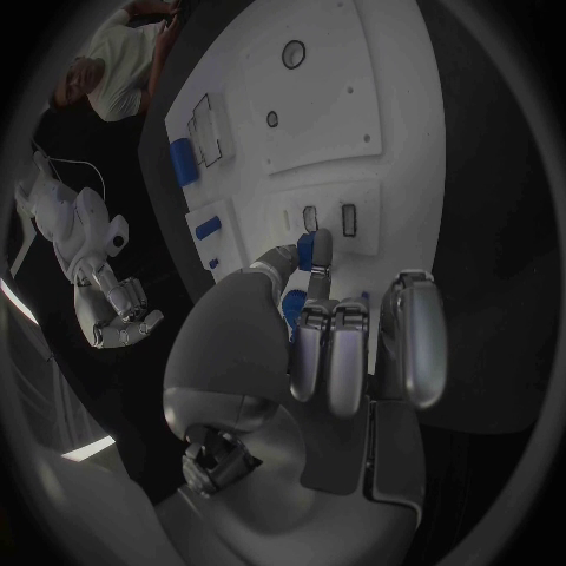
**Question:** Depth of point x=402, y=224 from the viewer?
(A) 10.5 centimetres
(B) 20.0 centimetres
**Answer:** (A) 10.5 centimetres

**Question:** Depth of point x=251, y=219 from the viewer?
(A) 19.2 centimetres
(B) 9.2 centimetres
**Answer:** (A) 19.2 centimetres

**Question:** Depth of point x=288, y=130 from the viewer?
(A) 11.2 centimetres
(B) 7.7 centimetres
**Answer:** (A) 11.2 centimetres

